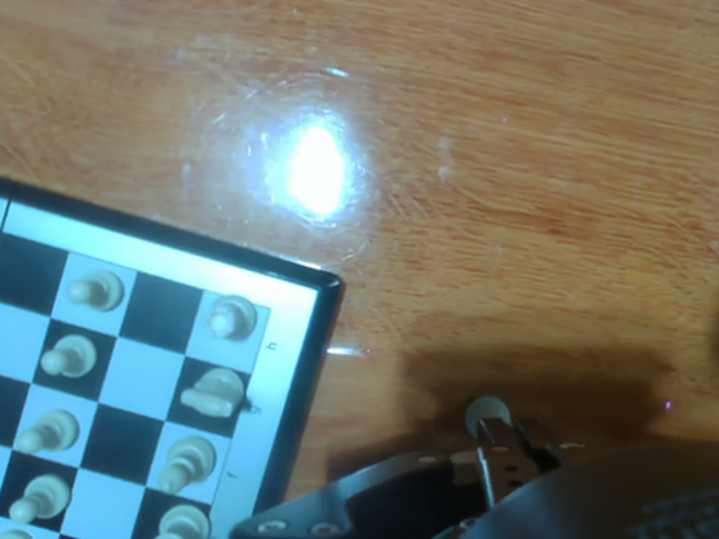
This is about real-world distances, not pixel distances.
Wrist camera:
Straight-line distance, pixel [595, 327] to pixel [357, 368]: nine centimetres.
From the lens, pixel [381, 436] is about twenty-five centimetres away.
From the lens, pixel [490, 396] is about twenty-five centimetres away.
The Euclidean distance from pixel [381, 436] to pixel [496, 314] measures six centimetres.
